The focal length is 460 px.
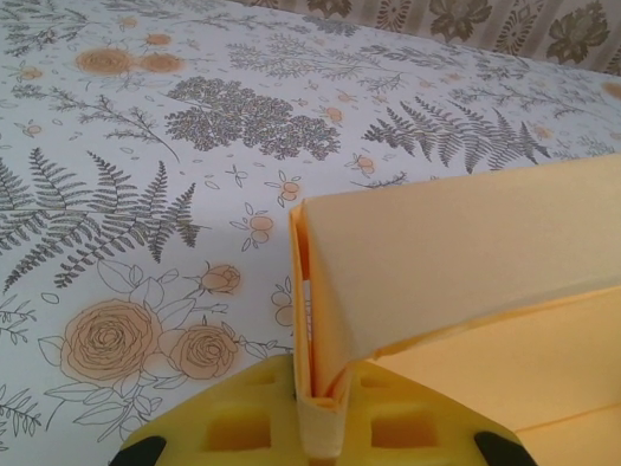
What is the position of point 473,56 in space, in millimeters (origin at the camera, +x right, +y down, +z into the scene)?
(170, -185, 471)

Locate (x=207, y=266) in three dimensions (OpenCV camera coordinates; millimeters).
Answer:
(-53, 17, 238)

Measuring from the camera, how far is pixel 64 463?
0.557 feet

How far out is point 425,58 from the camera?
0.446 meters

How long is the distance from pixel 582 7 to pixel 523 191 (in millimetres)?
534

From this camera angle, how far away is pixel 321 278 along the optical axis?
76 mm

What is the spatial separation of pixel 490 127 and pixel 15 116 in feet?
1.148

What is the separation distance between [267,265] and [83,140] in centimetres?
14.6

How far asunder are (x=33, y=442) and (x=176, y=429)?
144 mm

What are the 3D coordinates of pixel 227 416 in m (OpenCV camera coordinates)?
(-0.013, 0.028, 0.071)

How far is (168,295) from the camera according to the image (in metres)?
0.223

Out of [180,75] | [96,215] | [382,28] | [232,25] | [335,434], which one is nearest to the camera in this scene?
[335,434]

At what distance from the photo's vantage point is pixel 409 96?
15.37 inches

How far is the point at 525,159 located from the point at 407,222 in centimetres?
32.1

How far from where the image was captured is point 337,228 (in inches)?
3.14

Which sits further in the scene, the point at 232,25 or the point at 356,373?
the point at 232,25

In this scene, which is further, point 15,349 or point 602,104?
point 602,104

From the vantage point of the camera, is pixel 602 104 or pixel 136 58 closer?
pixel 136 58

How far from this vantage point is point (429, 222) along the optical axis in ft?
0.262

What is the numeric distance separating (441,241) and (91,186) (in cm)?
23.7

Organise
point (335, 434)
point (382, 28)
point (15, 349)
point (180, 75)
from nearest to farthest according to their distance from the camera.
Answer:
point (335, 434) < point (15, 349) < point (180, 75) < point (382, 28)

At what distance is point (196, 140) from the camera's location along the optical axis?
30.4 centimetres

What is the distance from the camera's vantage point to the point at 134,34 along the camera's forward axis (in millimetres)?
381
